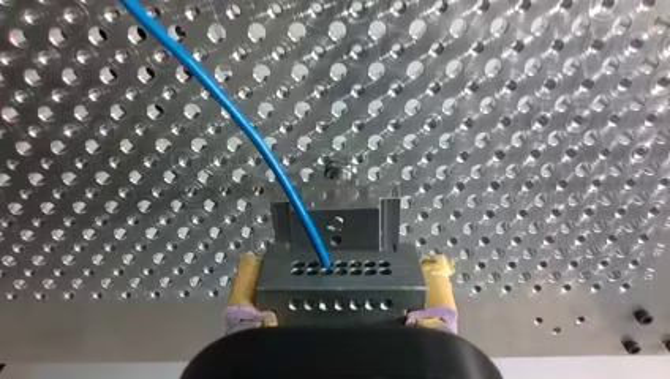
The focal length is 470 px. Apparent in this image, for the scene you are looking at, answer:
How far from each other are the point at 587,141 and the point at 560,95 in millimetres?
34

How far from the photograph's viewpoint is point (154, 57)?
0.24m

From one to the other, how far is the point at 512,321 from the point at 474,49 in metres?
0.20

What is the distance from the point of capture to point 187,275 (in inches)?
12.57

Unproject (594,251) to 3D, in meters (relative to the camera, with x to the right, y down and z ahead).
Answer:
(0.167, 0.032, 0.309)

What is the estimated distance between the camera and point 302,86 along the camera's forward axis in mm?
251

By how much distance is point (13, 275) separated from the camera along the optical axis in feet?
1.05

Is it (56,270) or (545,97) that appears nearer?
(545,97)

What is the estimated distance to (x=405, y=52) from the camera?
0.795 feet

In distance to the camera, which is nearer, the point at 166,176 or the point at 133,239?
the point at 166,176

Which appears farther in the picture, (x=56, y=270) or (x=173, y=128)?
(x=56, y=270)

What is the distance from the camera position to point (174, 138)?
0.878 ft

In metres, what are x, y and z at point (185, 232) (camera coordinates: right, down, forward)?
(-0.096, 0.019, 0.303)

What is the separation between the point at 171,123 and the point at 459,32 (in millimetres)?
160

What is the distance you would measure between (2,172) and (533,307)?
349 millimetres

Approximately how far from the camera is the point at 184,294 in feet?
1.08

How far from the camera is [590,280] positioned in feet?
1.05
